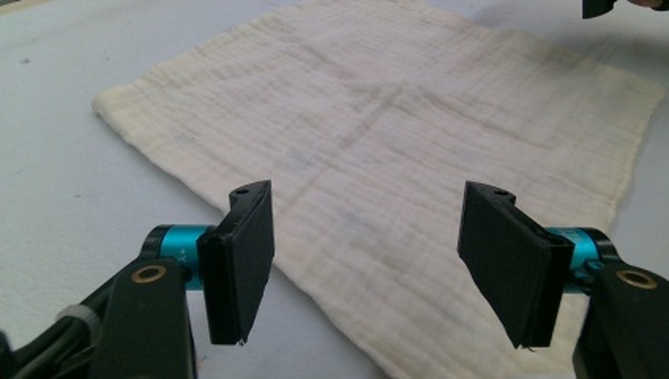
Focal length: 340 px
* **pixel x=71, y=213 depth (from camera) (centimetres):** 17
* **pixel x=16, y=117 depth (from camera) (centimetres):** 22
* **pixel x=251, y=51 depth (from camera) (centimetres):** 28
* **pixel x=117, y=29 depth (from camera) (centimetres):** 30
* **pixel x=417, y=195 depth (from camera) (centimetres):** 19
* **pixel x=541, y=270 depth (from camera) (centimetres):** 7
